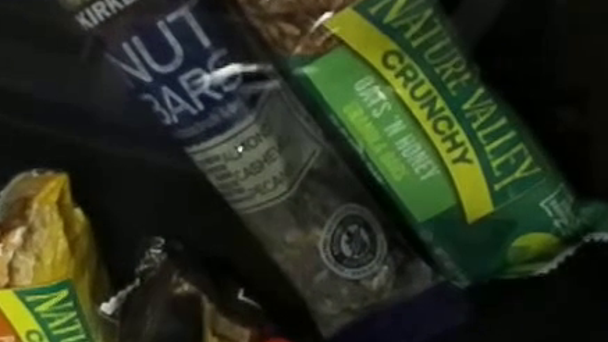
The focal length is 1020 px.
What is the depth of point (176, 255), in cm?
29.3
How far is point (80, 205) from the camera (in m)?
0.294
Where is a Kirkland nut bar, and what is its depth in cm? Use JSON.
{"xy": [188, 61], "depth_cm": 25.0}
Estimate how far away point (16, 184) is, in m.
0.275
